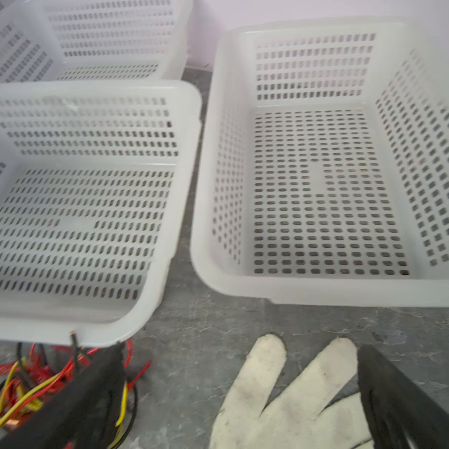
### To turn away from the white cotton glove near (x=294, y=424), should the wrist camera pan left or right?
left

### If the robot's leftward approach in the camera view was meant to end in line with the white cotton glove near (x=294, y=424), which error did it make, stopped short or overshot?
overshot

